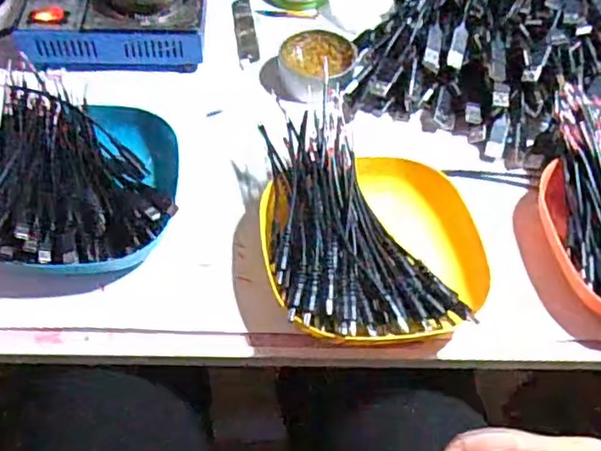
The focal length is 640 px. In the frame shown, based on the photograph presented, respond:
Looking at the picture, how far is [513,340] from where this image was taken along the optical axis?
41.0 cm

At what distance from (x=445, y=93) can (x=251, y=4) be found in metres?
0.21

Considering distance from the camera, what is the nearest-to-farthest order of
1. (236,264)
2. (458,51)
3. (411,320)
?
(411,320), (236,264), (458,51)

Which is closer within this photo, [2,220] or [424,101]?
[2,220]

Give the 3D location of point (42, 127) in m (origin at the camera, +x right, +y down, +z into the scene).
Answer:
(-0.179, -0.068, 0.437)

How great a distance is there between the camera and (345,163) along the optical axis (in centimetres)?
42.9

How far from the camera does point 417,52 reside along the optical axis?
1.645 feet

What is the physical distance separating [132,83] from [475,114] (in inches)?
10.65

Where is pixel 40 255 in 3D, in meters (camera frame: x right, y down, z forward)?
(-0.159, 0.018, 0.384)

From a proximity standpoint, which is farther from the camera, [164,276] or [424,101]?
[424,101]

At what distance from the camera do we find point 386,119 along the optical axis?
51.3 cm

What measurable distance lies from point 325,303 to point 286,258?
0.04 meters

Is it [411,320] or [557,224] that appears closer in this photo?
[411,320]

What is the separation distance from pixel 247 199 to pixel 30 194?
0.482 ft

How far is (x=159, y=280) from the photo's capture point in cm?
41.3

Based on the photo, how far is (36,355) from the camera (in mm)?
390

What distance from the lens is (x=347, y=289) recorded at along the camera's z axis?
37.7 cm

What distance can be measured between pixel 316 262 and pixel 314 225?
2.7 centimetres

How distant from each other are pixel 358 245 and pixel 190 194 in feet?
0.43

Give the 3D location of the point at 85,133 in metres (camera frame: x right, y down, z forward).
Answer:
(-0.154, -0.066, 0.450)

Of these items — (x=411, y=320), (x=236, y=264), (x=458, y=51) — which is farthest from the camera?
(x=458, y=51)

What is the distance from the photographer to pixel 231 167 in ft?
1.56

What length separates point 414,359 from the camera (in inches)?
15.56
